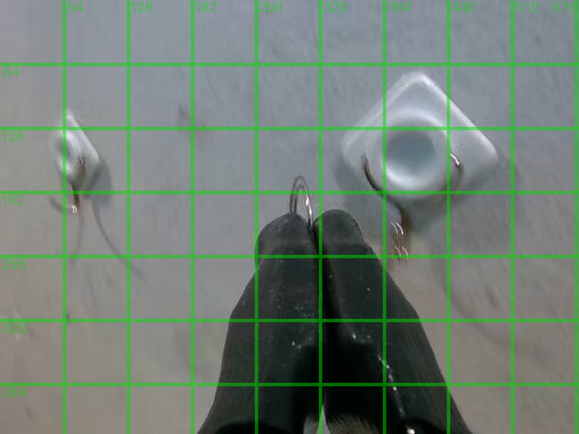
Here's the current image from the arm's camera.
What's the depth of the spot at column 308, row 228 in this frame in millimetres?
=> 102 mm
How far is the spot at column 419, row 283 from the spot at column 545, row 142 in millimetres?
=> 59 mm
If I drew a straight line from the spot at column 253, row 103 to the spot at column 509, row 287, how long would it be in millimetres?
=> 116 mm
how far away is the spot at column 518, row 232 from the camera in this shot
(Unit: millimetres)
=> 113 mm
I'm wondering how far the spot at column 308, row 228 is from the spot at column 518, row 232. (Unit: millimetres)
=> 67 mm
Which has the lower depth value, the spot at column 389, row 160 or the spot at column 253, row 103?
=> the spot at column 389, row 160
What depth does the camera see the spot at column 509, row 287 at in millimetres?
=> 116 mm
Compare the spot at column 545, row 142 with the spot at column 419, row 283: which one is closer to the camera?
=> the spot at column 545, row 142
